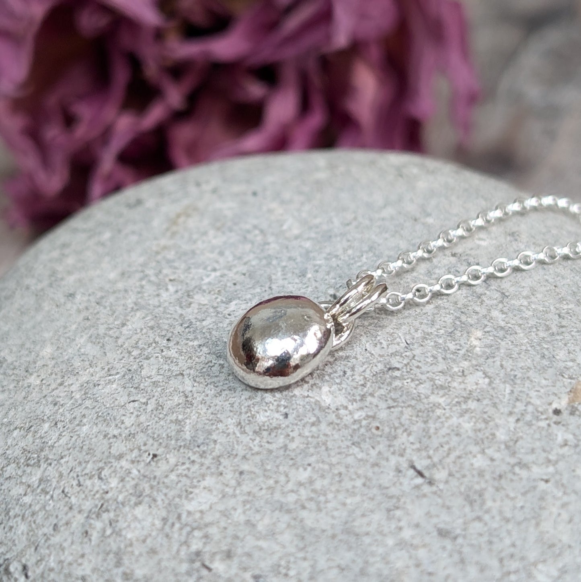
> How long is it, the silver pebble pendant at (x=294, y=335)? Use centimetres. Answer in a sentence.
Taking its longest dimension, the silver pebble pendant at (x=294, y=335) measures about 1.2cm.
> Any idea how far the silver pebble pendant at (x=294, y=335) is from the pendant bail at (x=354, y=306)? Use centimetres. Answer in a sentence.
Measured point to point, the silver pebble pendant at (x=294, y=335) and the pendant bail at (x=354, y=306) are 0.6cm apart.
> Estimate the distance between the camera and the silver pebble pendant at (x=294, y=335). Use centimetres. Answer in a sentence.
The photo places the silver pebble pendant at (x=294, y=335) at a depth of 6.4cm.
